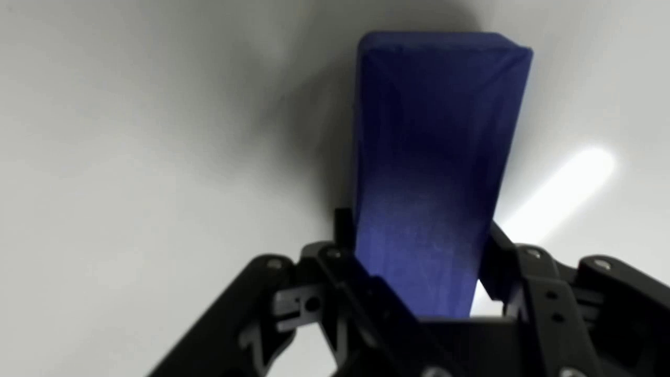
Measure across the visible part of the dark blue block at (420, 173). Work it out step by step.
True size ≈ 5.0 cm
Edges: (357, 171), (502, 176)
Apparent size = √((502 − 357)² + (176 − 171)²) = 145 px
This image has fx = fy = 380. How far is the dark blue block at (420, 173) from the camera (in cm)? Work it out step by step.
Depth = focal length × true size ÷ apparent size = 380 × 5.0 ÷ 145 = 13.1 cm
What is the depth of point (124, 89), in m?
0.153
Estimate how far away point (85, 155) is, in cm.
16.4
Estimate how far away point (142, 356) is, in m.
0.218
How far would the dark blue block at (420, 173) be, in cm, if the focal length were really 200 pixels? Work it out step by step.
Depth = focal length × true size ÷ apparent size = 200 × 5.0 ÷ 145 = 6.9 cm
